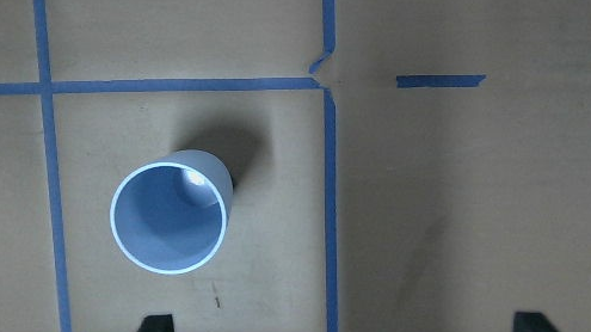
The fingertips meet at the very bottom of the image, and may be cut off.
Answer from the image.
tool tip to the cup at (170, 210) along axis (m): 0.299
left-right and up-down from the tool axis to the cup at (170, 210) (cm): 12.5 to the left, 5.0 down
